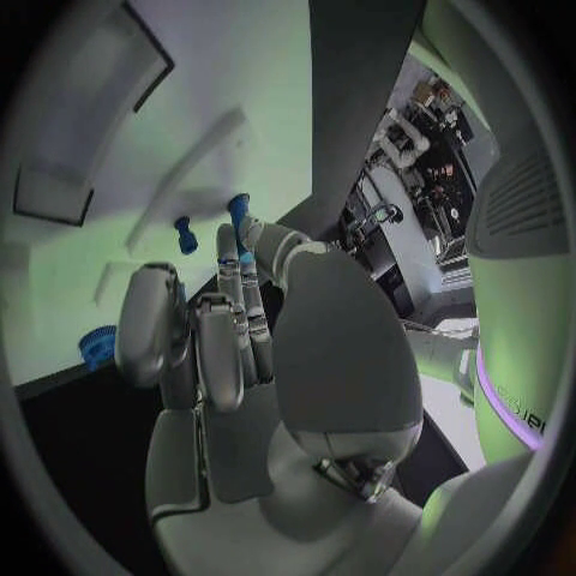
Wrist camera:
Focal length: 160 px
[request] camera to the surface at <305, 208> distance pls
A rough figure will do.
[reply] Measured from the camera, the surface at <305, 208> is 260 millimetres away.
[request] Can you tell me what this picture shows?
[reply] A grey robotic hand reaches toward blue plastic parts on a pale surface, with a robot arm and a cluttered work area in the background.
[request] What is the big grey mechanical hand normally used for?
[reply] It is normally used for gripping and handling objects.
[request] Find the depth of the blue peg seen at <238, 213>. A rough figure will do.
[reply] The z-distance from the camera to the blue peg seen at <238, 213> is 122 millimetres.
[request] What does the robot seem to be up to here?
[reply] Grasping a blue part
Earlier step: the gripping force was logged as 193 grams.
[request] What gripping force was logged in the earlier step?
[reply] The gripping force was logged as 193 grams.
